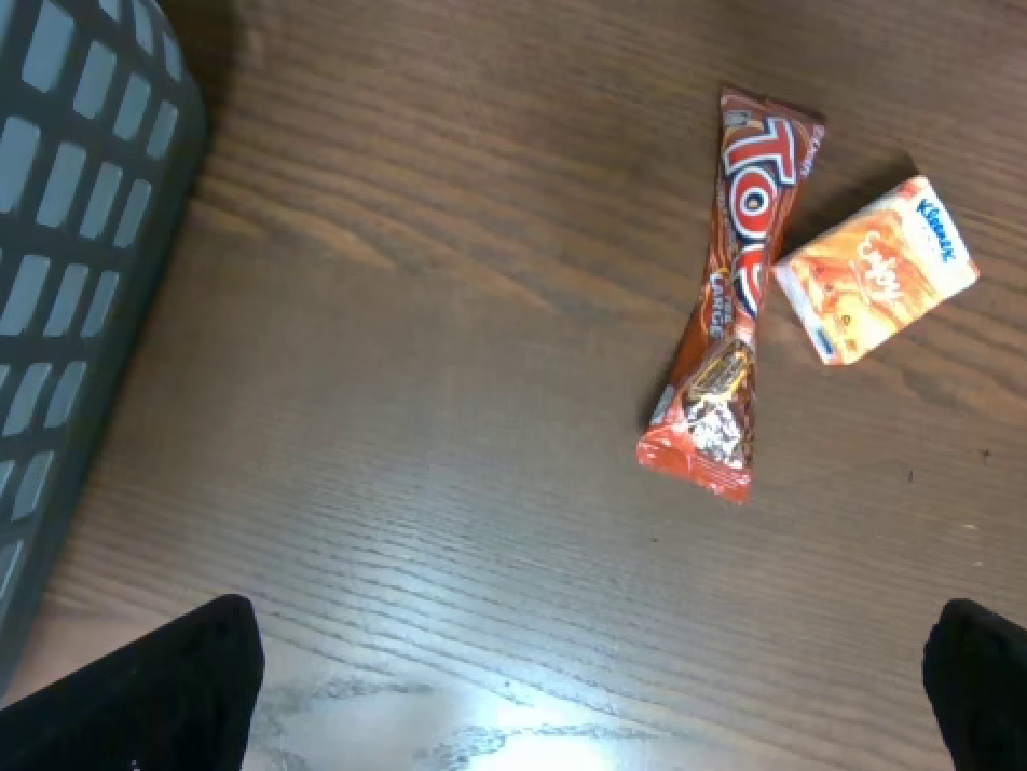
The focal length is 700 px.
Input: To reach the grey plastic basket at (50, 122) from the image centre, should the gripper move towards or away from the image's left edge?
Output: towards
Input: Of the two sideways gaps around the red-orange candy bar, is the gap to the left border the larger one?
Output: yes
